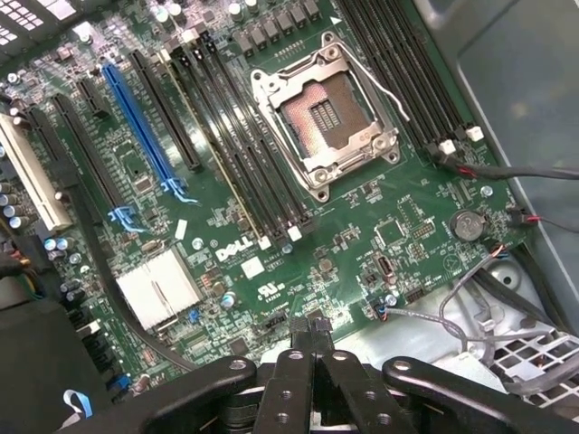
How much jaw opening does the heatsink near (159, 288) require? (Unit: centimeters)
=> Approximately 4.6 centimeters
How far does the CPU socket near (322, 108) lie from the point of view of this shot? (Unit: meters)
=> Approximately 0.246 meters
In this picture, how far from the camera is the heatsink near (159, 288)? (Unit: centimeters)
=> Approximately 24.1 centimeters
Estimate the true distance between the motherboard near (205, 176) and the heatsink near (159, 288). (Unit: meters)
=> Approximately 0.083 meters
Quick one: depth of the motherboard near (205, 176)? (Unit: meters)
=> Approximately 0.249 meters
